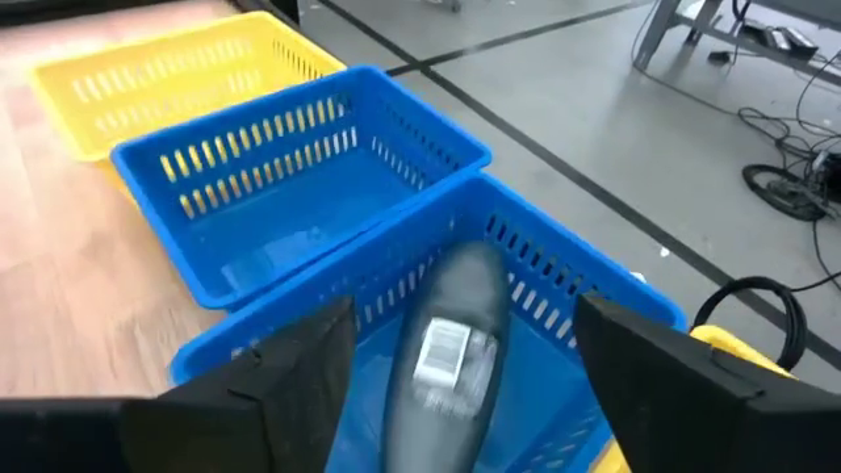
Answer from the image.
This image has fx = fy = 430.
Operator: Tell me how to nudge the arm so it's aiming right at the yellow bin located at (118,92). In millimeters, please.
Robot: left 208 mm; up 48 mm
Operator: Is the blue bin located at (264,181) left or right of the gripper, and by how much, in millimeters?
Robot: left 107 mm
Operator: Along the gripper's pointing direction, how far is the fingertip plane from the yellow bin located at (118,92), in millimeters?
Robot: approximately 192 mm
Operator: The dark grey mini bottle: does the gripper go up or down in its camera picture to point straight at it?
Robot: down
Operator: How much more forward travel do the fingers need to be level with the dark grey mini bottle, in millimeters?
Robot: approximately 48 mm
